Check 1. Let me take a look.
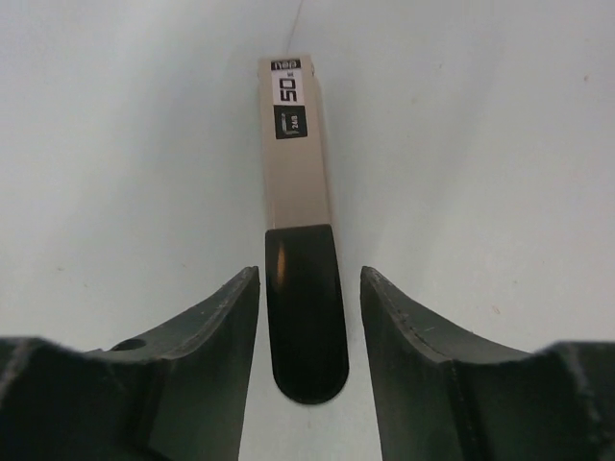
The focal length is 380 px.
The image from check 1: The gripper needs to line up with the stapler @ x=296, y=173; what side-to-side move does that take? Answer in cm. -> Left 0.5 cm
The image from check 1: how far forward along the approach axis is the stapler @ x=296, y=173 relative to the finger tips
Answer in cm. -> Around 3.3 cm
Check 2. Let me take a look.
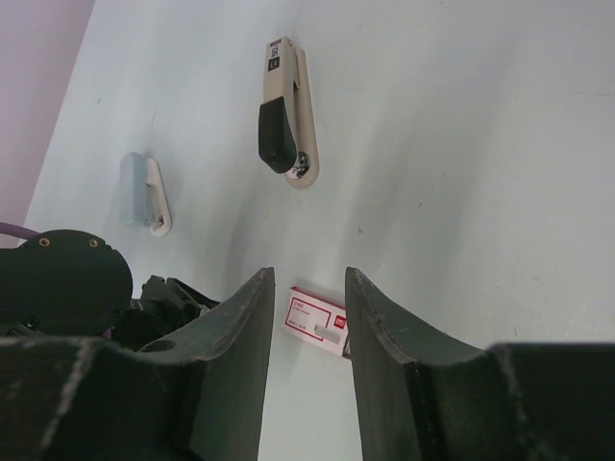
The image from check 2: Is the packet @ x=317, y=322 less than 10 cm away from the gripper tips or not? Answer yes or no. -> No
